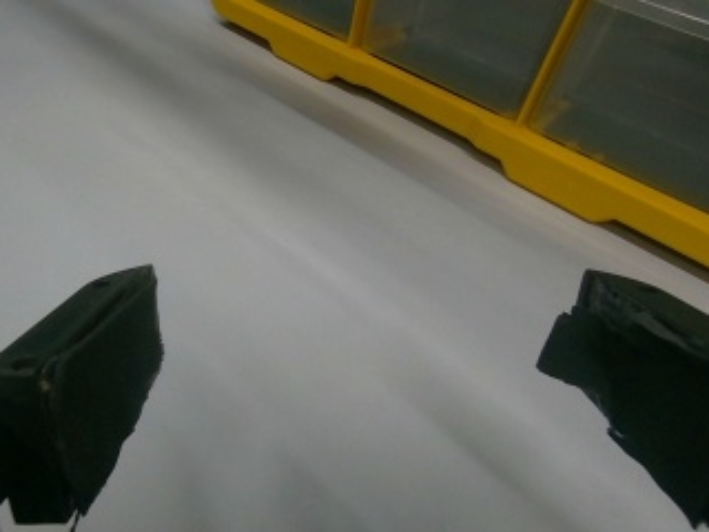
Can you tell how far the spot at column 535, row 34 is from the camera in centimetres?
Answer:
About 24.5cm from the camera.
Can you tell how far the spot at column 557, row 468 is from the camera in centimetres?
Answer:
About 15.5cm from the camera.
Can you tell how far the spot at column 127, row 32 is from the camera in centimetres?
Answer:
About 33.2cm from the camera.
